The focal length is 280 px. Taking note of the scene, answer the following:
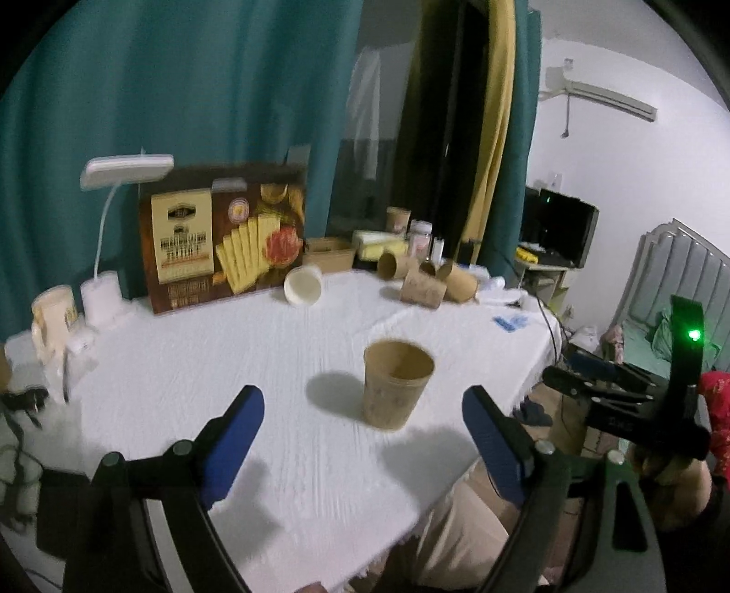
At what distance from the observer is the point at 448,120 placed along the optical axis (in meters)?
1.097

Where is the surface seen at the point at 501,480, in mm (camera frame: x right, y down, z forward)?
(44, 58, 69)

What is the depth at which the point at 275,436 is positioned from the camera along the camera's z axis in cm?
25.7

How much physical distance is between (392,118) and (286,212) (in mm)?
1145

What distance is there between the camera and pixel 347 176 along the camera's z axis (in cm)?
150.2

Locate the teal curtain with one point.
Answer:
[173, 90]

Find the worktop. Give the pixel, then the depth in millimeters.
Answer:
(191, 365), 324 millimeters

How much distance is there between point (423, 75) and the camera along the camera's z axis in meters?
1.098

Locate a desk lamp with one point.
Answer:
(127, 171)

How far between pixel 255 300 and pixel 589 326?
2.281 m

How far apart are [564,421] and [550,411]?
111 millimetres

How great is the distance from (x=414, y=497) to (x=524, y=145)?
133.6 centimetres

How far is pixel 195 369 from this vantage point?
0.322 metres

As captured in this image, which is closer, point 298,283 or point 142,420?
point 142,420

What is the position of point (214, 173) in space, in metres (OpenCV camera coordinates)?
(-0.255, -0.214, 0.398)

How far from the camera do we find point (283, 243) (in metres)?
0.549

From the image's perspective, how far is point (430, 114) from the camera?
3.780ft

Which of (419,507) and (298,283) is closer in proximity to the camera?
(419,507)

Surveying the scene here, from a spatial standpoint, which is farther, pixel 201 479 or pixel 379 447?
pixel 379 447

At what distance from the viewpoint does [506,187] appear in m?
1.068
